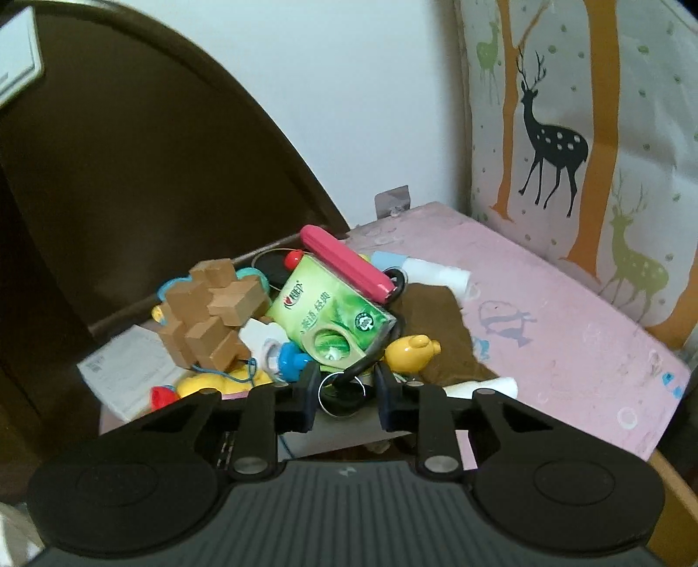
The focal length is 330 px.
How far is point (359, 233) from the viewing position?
40.6cm

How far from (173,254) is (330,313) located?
0.677 ft

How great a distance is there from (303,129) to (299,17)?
0.132 m

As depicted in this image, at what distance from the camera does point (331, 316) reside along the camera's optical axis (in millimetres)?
204

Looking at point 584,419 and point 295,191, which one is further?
point 295,191

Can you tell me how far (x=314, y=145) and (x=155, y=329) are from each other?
0.261 meters

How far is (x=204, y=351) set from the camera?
180 millimetres

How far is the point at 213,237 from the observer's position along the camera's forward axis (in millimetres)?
319

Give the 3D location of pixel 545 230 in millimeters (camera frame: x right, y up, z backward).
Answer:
(207, 63, -292)

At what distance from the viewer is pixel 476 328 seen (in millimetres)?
254

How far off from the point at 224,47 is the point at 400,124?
232 millimetres

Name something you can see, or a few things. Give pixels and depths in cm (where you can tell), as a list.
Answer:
- cloth (588,122): 18.5 cm
- green tissue pack (324,312): 20.6 cm
- black coiled cable (343,390)
- pink case (347,269): 22.1 cm

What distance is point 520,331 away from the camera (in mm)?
241

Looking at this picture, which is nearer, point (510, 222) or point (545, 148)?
point (545, 148)

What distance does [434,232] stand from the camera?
1.255 ft

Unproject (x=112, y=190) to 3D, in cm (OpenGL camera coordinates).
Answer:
(-22.1, 9.4, -24.1)

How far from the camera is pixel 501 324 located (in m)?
0.251
